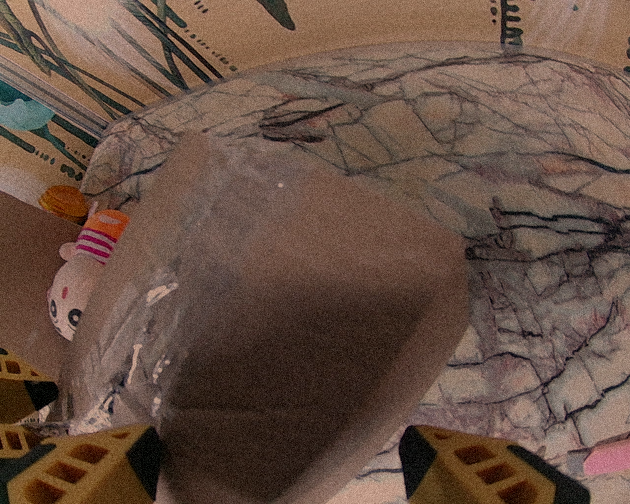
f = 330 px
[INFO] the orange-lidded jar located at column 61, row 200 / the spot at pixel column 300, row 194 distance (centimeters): 51.9
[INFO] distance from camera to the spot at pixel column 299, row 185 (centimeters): 9.5
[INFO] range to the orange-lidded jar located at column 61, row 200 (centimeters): 44.7
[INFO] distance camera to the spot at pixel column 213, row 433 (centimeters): 8.2
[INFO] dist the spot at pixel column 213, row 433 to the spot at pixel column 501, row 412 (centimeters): 20.3
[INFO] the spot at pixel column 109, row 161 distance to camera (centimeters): 52.2
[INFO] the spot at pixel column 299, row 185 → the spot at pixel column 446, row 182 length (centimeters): 19.4
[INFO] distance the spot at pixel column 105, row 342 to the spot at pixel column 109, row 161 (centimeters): 51.1
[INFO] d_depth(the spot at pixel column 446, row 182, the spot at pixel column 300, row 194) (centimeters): 14.3
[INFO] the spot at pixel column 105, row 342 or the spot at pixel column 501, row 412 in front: spot at pixel column 105, row 342
